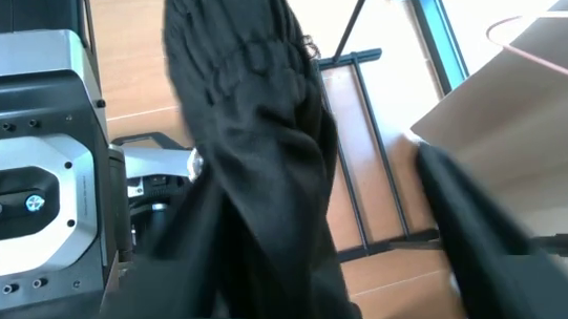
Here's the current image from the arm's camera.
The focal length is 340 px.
> For this image, determine the depth of the surface at (404, 252). No need to be exact.
120cm, roughly.
> For this image, determine the depth of the surface at (519, 81). No need to be exact.
75cm, roughly.
> For this image, determine the depth of the surface at (93, 253). No need to be exact.
36cm, roughly.
> For this image, determine the depth of the surface at (173, 125). No need to be exact.
126cm, roughly.
> For this image, determine the depth of the surface at (408, 57). No need to be exact.
137cm, roughly.
> For this image, determine the depth of the surface at (529, 76). No need to be exact.
71cm, roughly.
